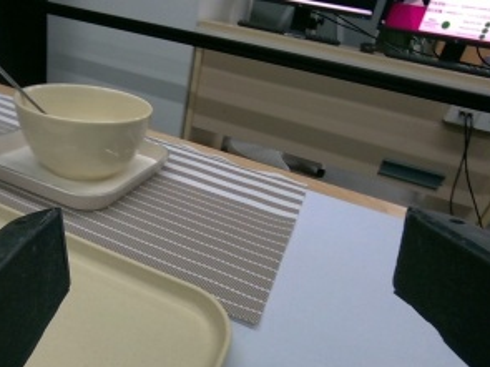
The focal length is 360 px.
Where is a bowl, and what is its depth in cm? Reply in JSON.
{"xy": [85, 138], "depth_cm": 28.9}
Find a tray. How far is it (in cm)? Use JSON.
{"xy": [2, 153], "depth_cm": 35.2}
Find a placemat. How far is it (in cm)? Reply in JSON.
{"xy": [201, 223], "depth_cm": 30.8}
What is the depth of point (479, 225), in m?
1.267
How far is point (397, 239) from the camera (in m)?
0.343
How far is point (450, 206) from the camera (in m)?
1.282
